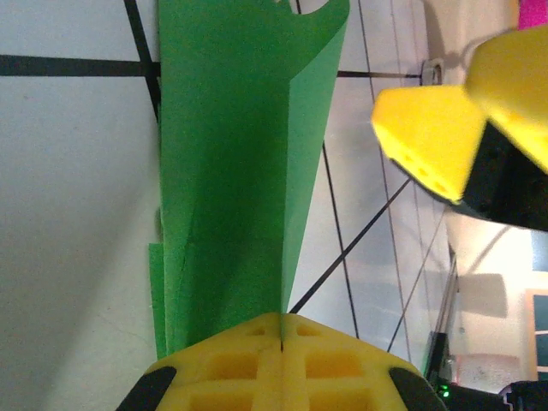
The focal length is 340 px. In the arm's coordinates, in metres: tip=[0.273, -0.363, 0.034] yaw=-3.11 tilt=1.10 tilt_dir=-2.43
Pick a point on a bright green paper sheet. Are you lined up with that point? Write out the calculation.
Bright green paper sheet: pixel (250, 66)
Going straight down, the gripper lands at: (212, 321)
Gap right in the image ≈ 0.012 m
Gap up in the image ≈ 0.092 m
Image right, in the arm's axes = (cos(yaw), sin(yaw)) = (cos(-3.11), sin(-3.11)) = (-1.000, -0.032)
Image up, in the arm's axes = (-sin(yaw), cos(yaw)) = (0.032, -1.000)
Move = gap right * image right + gap up * image up = 0.012 * (-1.000, -0.032) + 0.092 * (0.032, -1.000) = (-0.009, -0.092) m
Goal = tip + move = (0.273, -0.363) + (-0.009, -0.092) = (0.264, -0.455) m
Length of the move = sqrt((-0.009)^2 + (-0.092)^2) = 0.092 m
Lined up (within 0.02 m)? 0.092 >= 0.02, so no
